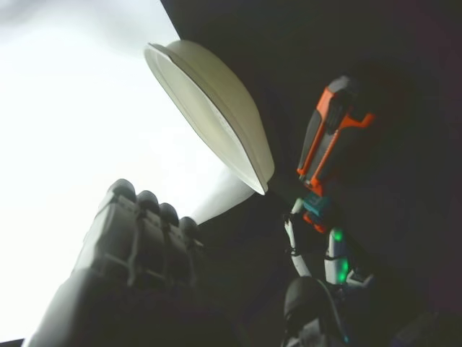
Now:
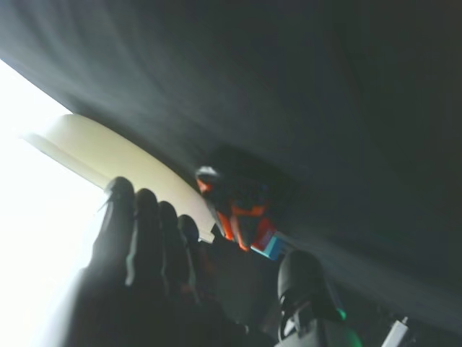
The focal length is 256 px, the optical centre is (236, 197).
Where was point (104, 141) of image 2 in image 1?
[216, 66]
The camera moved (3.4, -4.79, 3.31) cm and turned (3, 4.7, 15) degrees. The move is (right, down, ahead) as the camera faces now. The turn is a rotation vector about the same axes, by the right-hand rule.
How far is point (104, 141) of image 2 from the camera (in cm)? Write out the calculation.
Same point in image 1: (216, 66)
Lens distortion: too large to triangulate
Depth ≈ 17.4 cm
